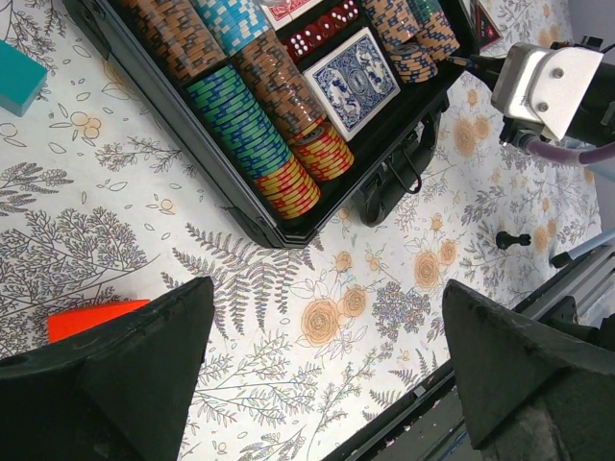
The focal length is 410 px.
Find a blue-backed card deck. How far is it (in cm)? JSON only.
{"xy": [353, 82], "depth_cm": 35.1}
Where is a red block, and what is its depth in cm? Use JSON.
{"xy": [69, 322], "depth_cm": 22.9}
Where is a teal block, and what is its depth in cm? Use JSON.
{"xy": [7, 77], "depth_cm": 20.9}
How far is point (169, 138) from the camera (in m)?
0.283
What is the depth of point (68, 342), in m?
0.087
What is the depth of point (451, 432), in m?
0.462
